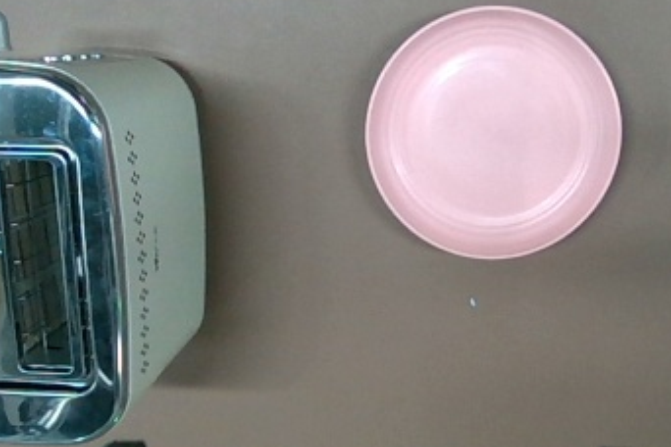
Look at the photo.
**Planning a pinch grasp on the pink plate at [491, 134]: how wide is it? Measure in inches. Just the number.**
8.0

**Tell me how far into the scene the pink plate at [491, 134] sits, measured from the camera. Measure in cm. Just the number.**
61.5

